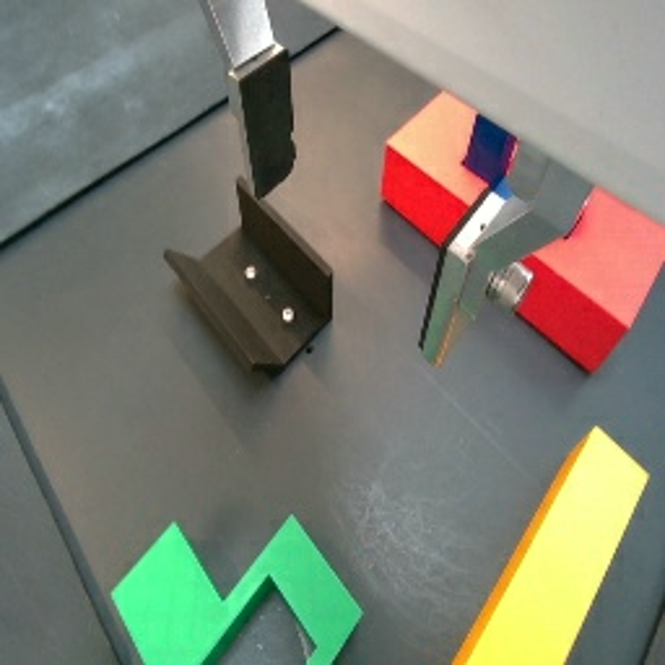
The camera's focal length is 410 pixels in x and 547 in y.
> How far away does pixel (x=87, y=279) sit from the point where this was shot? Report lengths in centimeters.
37.7 cm.
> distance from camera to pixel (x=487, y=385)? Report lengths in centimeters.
33.1 cm.
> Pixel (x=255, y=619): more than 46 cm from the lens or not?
Nope.
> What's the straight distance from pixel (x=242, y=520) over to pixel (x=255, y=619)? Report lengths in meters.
0.049 m.
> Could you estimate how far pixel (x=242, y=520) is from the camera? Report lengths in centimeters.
28.4 cm.
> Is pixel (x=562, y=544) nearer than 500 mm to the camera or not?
Yep.
